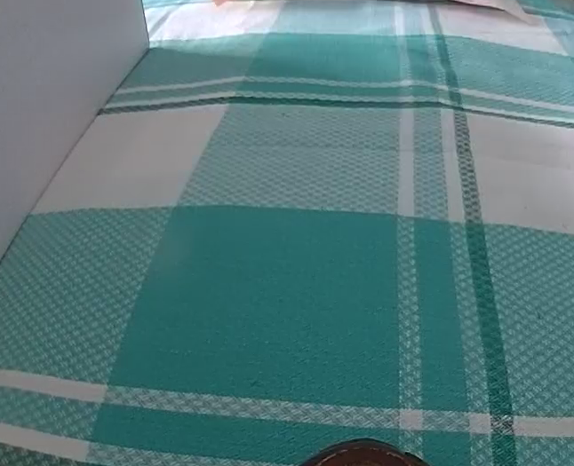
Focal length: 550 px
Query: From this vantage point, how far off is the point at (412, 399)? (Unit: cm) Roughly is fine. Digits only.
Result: 12
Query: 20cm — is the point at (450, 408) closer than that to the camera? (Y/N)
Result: Y
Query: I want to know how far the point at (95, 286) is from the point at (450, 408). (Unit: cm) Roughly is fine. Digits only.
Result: 11
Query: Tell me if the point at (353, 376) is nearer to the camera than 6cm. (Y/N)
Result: N
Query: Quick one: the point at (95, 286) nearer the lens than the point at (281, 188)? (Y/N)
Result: Y
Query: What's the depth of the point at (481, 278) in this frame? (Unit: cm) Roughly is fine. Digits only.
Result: 15
